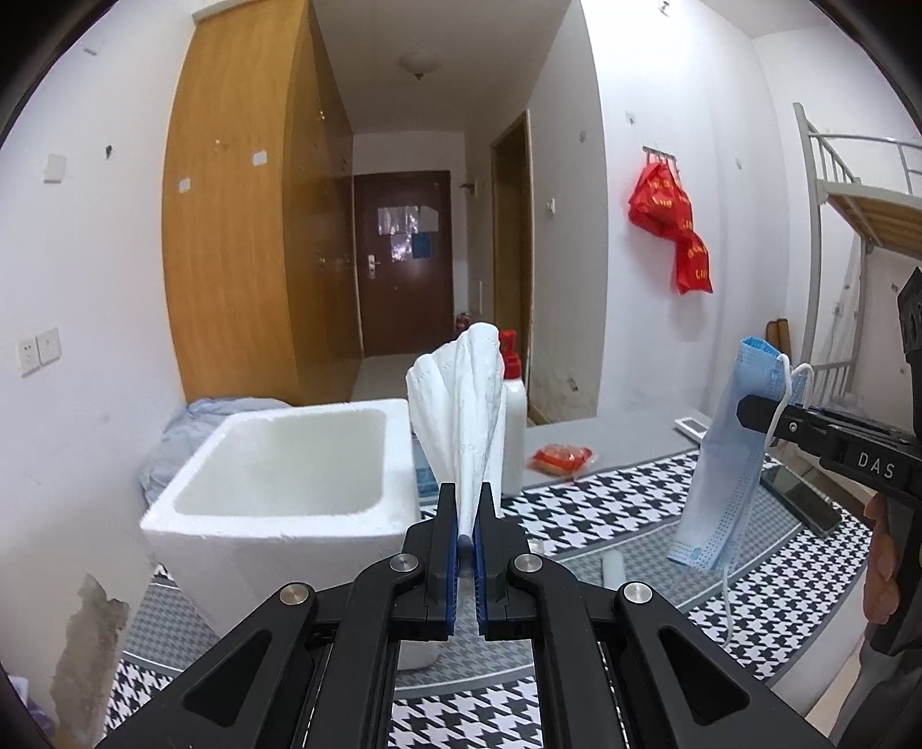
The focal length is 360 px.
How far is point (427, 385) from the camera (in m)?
0.151
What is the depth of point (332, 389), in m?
2.003
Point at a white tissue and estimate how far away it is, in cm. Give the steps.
Position in the image: (456, 391)
Endpoints: (417, 436), (504, 427)
Size in pixels = √((504 - 417)² + (436 - 427)²) = 87 px
Physical size ≈ 3.5 cm
Depth = focal length · physical size / size in pixels = 360 · 3.5 / 87 = 14.5 cm
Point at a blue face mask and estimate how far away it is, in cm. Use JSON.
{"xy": [715, 516], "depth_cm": 16.2}
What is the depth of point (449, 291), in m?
3.805
